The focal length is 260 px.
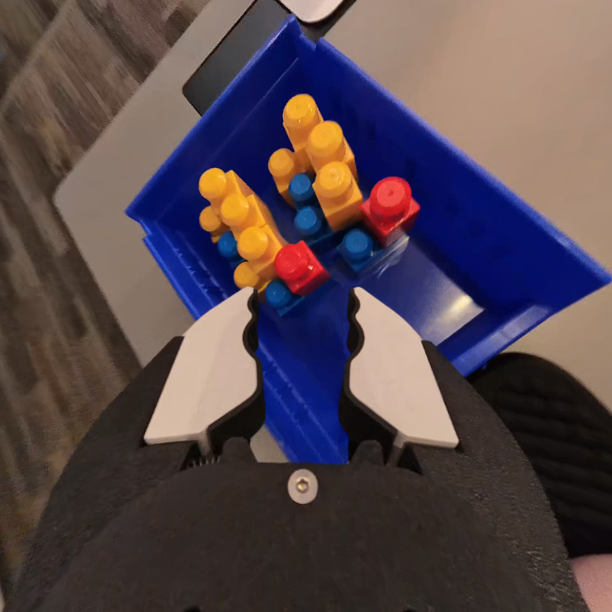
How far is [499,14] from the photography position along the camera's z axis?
0.247 m

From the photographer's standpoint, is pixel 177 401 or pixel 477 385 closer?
pixel 177 401

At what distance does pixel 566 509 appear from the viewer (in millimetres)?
199

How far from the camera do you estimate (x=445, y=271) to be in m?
0.248

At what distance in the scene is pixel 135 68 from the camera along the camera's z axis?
55.33 inches

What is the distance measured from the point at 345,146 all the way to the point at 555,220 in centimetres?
19.6

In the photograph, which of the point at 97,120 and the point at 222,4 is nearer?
the point at 222,4

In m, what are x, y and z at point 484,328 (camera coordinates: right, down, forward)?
(0.146, 0.019, 0.209)

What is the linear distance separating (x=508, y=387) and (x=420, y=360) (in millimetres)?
192

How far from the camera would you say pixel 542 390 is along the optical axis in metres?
0.207

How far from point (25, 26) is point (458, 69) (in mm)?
3059

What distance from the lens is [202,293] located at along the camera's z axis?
0.766 ft

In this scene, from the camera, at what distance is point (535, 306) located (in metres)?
0.186

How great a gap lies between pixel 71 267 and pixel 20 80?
1.463 m

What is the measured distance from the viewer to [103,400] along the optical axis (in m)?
1.333

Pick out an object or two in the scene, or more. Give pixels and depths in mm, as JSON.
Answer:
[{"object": "beige table", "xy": [496, 66], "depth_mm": 245}, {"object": "black sleeve", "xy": [546, 447], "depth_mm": 204}, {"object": "red single-stud block", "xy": [301, 268], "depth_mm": 191}, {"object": "blue bin", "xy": [463, 165], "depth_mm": 160}]

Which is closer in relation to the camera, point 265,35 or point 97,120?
point 265,35

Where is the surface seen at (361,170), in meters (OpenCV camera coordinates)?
(0.058, -0.142, 0.268)
